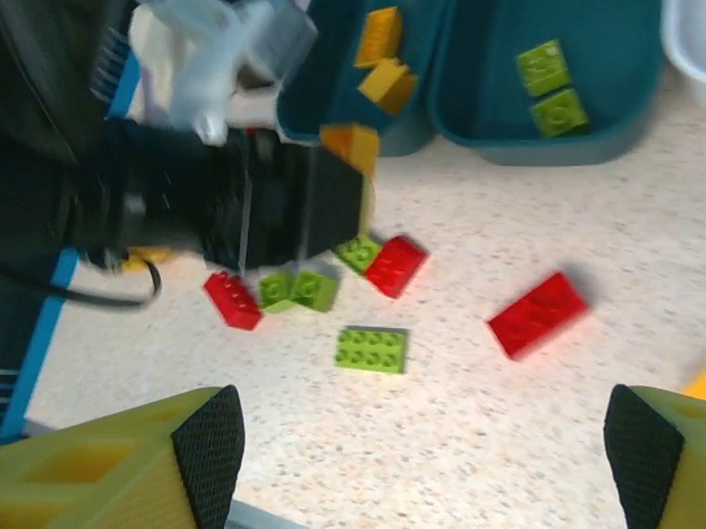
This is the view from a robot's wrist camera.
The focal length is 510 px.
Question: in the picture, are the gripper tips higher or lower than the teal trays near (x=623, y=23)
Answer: Lower

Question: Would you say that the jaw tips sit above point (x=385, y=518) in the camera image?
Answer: Yes

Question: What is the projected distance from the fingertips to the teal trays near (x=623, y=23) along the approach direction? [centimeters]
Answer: 36.4 cm

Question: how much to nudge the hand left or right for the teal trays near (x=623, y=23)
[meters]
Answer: Right by 0.162 m

